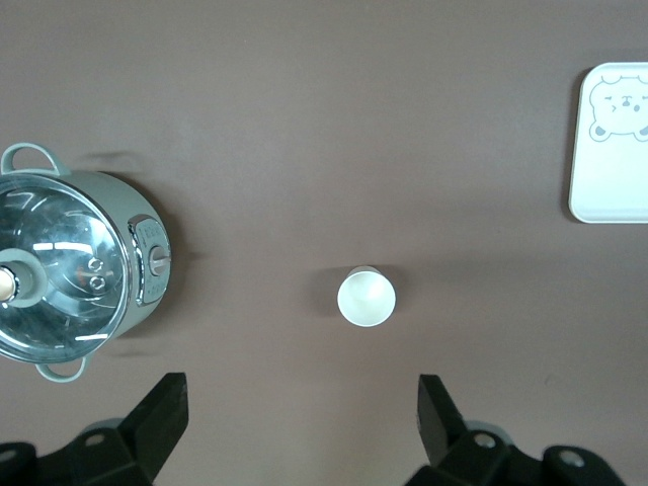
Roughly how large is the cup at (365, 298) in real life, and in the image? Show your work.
Actual size ≈ 7.4 cm
Endpoints: (346, 279), (386, 319)
Size in the image = √((386 − 346)² + (319 − 279)²) = 57 px
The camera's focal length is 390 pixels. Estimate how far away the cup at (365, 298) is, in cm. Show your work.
Depth = focal length × actual size / size in the image = 390 × 7.4 / 57 = 50.6 cm
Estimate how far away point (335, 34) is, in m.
0.548
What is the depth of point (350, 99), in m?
0.563
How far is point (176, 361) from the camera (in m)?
0.639
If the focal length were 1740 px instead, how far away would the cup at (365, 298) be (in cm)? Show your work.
Depth = focal length × actual size / size in the image = 1740 × 7.4 / 57 = 225.9 cm
